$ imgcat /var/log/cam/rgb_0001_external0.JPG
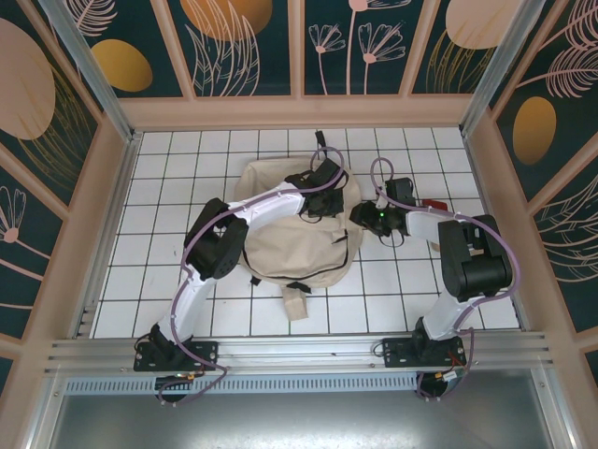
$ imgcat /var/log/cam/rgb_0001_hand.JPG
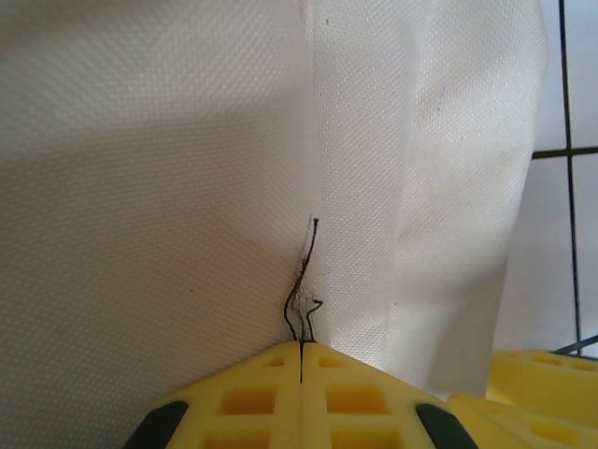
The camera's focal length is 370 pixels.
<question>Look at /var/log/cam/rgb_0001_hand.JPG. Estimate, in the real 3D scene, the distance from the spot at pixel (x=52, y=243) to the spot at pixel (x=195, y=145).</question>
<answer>3.0 centimetres</answer>
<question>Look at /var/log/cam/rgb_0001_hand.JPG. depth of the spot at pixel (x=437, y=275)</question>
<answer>13.4 centimetres</answer>
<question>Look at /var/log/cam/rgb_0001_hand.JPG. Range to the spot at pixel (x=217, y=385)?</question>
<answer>7.1 centimetres</answer>
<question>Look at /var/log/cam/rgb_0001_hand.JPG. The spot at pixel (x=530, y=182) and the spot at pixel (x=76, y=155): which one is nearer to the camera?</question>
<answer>the spot at pixel (x=76, y=155)</answer>
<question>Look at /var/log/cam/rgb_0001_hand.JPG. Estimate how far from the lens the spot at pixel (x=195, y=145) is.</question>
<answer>7.2 centimetres</answer>
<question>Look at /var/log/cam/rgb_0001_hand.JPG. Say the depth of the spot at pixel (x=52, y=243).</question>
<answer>6.1 centimetres</answer>
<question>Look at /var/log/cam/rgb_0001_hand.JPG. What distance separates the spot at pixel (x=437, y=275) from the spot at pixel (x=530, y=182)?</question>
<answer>8.3 centimetres</answer>
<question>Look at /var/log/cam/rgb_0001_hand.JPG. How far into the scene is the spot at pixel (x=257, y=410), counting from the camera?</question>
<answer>7.2 centimetres</answer>
